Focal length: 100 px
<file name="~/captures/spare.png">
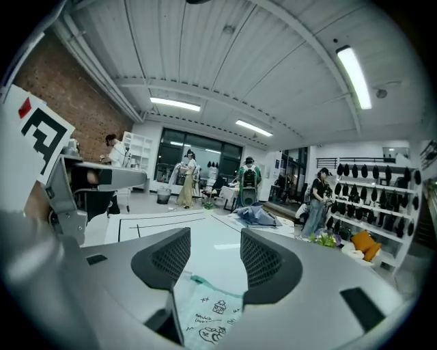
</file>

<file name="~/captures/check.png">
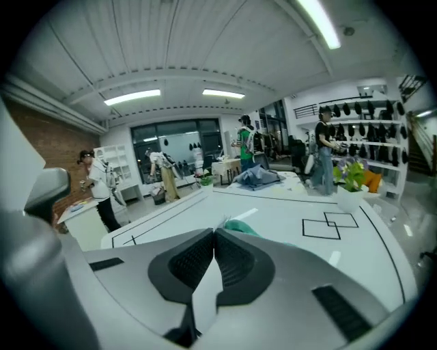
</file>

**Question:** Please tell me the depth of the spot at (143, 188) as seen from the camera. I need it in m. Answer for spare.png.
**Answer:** 3.33 m

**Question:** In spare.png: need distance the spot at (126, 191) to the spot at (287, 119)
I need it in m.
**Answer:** 5.00 m

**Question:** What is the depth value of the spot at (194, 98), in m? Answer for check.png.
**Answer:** 2.83 m

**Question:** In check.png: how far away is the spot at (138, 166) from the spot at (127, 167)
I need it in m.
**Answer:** 0.56 m

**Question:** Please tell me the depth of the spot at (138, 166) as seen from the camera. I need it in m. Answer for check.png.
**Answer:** 3.24 m

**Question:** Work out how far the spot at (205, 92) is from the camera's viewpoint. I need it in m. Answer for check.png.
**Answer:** 2.06 m

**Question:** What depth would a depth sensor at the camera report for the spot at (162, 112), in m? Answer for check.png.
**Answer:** 3.05 m

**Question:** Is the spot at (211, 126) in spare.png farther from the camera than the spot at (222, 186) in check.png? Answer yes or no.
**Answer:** Yes

